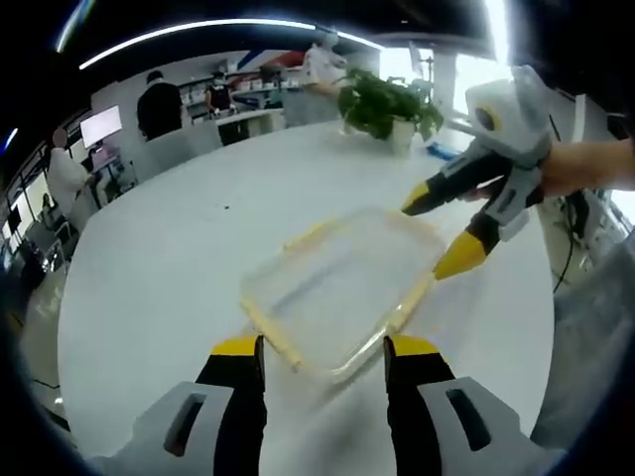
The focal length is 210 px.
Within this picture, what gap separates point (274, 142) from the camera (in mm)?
809

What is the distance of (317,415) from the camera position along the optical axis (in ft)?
0.421

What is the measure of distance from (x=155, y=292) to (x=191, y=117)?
4.737 m

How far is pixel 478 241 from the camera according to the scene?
12.9 centimetres

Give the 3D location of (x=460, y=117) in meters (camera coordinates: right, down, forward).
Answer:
(3.107, -2.759, 3.409)

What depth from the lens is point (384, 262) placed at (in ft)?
0.827

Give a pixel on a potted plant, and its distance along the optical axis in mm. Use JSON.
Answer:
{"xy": [381, 99], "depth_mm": 507}

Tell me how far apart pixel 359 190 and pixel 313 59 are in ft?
4.365

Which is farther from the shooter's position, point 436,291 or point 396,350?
point 436,291

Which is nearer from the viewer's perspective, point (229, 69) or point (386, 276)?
point (386, 276)

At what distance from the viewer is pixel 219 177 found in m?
0.524

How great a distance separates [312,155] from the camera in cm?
61.7

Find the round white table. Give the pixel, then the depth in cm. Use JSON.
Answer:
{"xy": [169, 268], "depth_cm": 25.7}

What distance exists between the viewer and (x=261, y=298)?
21.8 centimetres

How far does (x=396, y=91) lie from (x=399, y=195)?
0.387m

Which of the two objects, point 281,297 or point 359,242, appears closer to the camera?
point 281,297

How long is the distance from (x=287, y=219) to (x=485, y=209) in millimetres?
283

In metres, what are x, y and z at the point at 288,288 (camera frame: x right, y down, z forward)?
(-0.039, 0.054, 0.228)

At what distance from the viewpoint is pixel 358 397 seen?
0.139m

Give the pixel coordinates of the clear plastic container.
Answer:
(342, 288)
